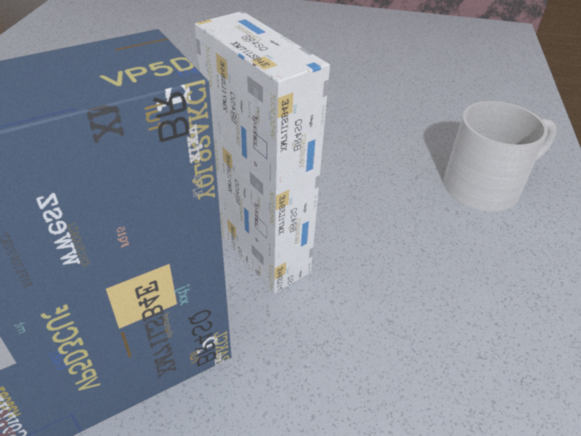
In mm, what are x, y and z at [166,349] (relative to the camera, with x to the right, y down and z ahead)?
(-78, 83, 329)

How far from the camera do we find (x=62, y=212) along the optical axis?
0.226 meters

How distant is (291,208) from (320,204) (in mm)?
138

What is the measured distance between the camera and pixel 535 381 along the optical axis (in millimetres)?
372

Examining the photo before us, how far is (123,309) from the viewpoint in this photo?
0.933 feet

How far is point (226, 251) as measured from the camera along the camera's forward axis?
1.489 feet

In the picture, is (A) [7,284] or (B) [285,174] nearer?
(A) [7,284]

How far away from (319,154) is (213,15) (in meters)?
0.560

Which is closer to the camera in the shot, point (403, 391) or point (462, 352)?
point (403, 391)

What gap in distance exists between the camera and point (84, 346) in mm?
287

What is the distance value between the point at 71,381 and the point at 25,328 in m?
0.059

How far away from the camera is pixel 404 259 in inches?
17.88

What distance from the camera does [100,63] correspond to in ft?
0.760

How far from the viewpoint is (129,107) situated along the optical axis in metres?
0.213

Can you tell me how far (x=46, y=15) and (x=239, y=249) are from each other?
23.25 inches

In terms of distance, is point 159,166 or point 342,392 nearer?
point 159,166

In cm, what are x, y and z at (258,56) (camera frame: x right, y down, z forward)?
(-1.9, -9.7, 31.2)
